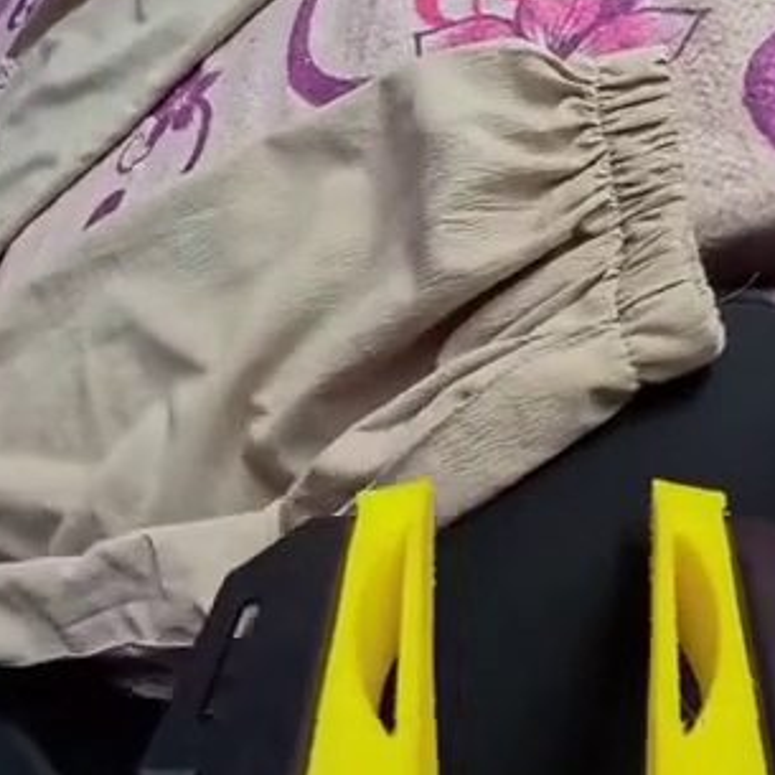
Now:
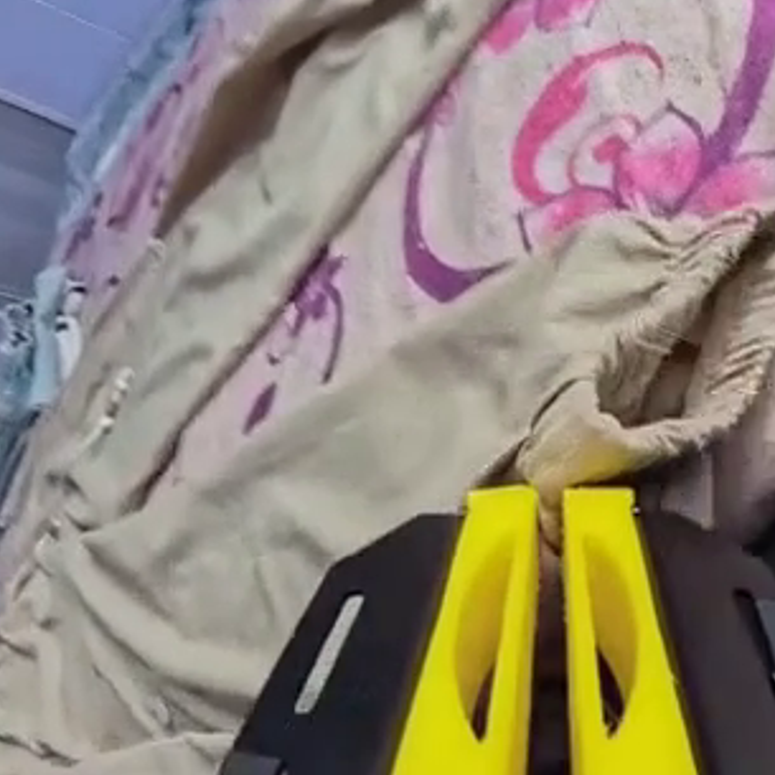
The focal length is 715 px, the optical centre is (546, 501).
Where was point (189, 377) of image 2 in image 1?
[26, 186]
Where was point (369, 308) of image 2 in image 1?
[241, 114]
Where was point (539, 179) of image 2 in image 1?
[442, 7]
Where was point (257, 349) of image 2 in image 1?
[107, 158]
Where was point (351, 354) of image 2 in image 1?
[216, 151]
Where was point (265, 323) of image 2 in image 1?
[120, 134]
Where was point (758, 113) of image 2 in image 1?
out of view
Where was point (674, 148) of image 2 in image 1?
out of view
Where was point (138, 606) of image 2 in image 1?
out of view
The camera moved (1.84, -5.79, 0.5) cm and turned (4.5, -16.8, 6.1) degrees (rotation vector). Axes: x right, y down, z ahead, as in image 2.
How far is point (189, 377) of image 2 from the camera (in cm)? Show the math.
Same point in image 1: (26, 186)
Lens distortion: too large to triangulate
Estimated depth: about 50.9 cm
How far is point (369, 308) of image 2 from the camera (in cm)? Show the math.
Same point in image 1: (241, 114)
Lens distortion: too large to triangulate
Estimated depth: about 36.3 cm
